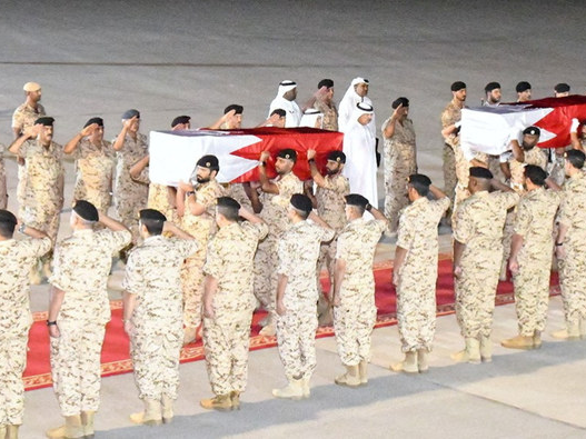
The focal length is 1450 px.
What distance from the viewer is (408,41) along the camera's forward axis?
2840 centimetres

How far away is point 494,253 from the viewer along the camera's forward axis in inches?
419

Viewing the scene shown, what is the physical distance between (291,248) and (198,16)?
65.2 ft

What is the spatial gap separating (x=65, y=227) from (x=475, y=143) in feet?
14.5

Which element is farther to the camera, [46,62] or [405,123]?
[46,62]

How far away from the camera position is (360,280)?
10.0 metres

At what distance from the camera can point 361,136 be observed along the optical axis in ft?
44.6

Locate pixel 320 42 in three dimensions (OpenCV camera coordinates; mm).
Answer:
(528, -3358, 27574)

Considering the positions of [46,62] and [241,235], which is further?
[46,62]

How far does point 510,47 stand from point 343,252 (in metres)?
19.5

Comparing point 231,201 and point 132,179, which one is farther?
point 132,179

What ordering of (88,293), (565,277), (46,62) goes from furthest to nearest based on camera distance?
1. (46,62)
2. (565,277)
3. (88,293)

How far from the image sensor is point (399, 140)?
1472cm

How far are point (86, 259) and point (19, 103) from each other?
1239 cm

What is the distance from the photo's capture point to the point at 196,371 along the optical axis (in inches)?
412

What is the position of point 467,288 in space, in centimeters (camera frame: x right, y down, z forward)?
(128, 51, 1068)

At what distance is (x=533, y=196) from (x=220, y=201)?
275cm

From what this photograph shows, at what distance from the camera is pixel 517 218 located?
1096 cm

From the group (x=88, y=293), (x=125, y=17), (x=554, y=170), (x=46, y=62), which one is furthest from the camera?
(x=125, y=17)

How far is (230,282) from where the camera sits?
951 centimetres

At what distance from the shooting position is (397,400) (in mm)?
9923

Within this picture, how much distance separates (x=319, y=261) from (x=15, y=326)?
10.9ft

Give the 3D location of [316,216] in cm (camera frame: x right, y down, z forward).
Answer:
(16, -2, 1003)
